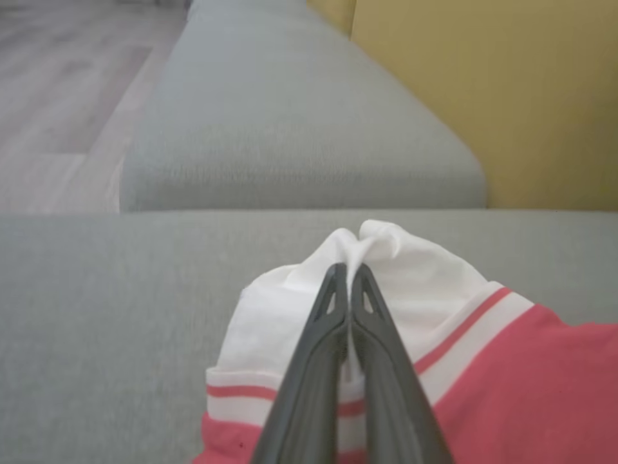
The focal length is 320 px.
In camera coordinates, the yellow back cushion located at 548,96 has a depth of 44.2 cm.
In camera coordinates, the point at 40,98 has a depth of 125.0 cm.
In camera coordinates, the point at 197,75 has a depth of 58.6 cm.
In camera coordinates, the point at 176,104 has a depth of 49.6 cm.
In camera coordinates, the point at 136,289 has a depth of 21.0 cm.
